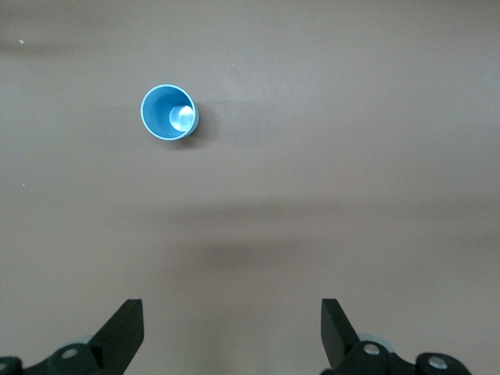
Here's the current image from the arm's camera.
### left or right of the jaws: the blue cup at (169, 111)
left

### vertical offset, wrist-cam image, gripper line to the blue cup at (169, 111)
[mm] Roughly is fine.
up by 168

### if the hand moves 700 mm straight ahead, does it still fall short of the blue cup at (169, 111)
Write 1 for yes and 0 for no.
0

